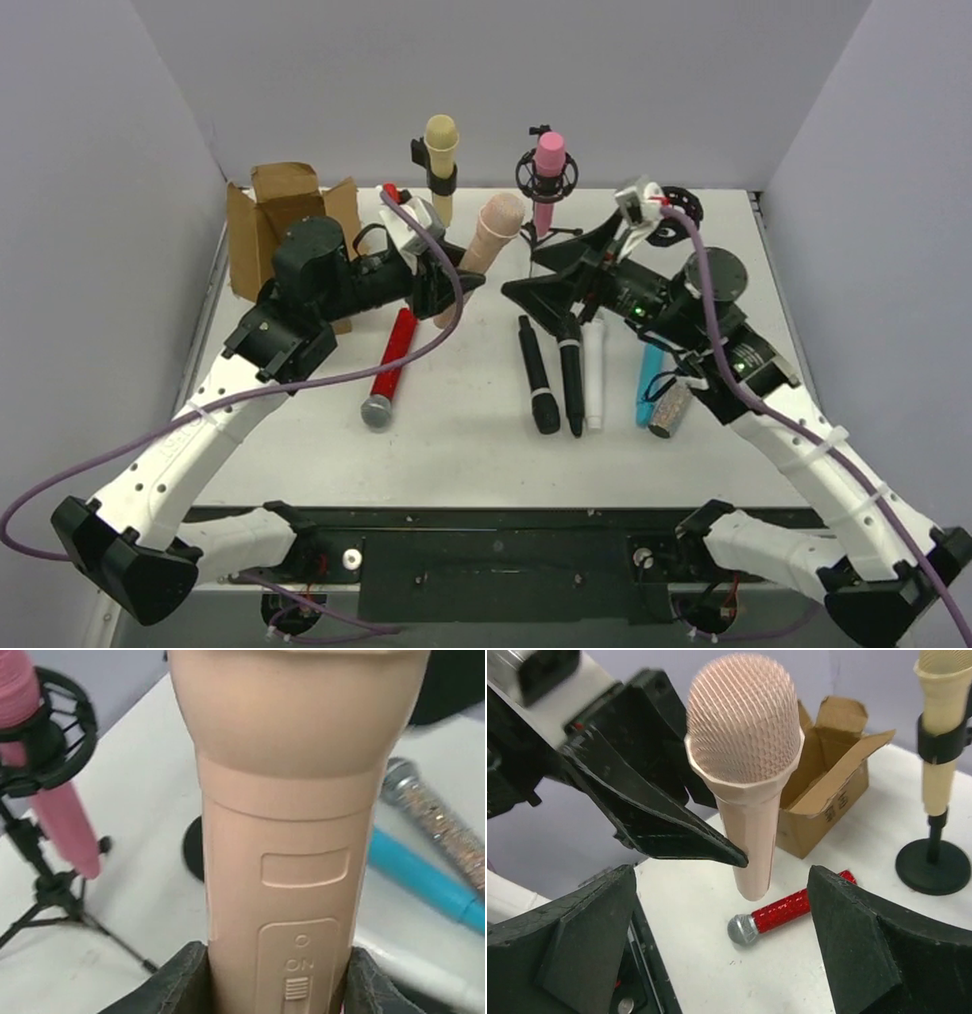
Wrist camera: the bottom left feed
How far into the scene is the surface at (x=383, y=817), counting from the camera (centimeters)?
Its depth is about 65.1 cm.
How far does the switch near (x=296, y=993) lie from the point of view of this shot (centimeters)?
I'd say 11.5 cm.
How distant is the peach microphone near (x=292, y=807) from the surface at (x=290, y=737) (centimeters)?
Around 1.3 cm.
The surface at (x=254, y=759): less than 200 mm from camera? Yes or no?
yes
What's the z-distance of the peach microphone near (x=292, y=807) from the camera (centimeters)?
9.5 cm, roughly.
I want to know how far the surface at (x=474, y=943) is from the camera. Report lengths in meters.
Maybe 0.533 m.
